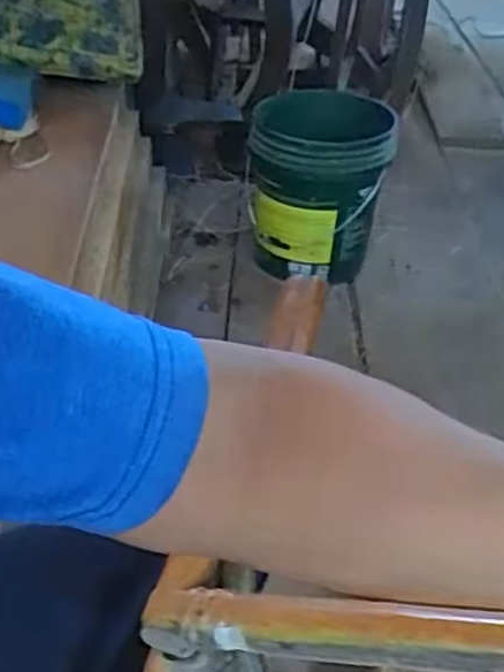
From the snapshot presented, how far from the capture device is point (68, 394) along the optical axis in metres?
0.229

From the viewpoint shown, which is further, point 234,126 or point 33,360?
point 234,126

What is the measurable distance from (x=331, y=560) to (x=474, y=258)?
1398 millimetres

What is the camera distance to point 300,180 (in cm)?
144.8

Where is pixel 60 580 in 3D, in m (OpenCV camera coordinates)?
(-0.143, 0.182, 0.534)

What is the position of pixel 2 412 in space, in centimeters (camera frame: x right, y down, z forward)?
(-7.6, 2.3, 22.3)

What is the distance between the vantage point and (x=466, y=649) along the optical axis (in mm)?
364

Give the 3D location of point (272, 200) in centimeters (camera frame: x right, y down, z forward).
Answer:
(3.9, -27.2, 152.8)

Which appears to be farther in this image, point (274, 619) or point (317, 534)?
point (274, 619)

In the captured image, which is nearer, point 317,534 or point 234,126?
point 317,534

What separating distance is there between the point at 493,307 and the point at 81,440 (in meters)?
1.467

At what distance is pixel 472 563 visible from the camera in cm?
28.4

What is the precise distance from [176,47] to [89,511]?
248.0cm

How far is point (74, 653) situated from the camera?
51.4cm

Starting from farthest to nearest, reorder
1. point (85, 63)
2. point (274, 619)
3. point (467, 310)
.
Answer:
1. point (467, 310)
2. point (85, 63)
3. point (274, 619)

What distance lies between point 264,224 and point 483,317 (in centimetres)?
50.5

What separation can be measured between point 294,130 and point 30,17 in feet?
1.800

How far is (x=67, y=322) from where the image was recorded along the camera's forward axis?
0.769 feet

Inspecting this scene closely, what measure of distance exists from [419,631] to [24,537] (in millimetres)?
313

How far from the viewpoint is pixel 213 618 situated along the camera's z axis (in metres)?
0.420

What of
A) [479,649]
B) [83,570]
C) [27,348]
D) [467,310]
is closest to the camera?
[27,348]

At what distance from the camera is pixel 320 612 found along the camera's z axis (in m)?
0.397

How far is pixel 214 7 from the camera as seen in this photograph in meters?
2.085
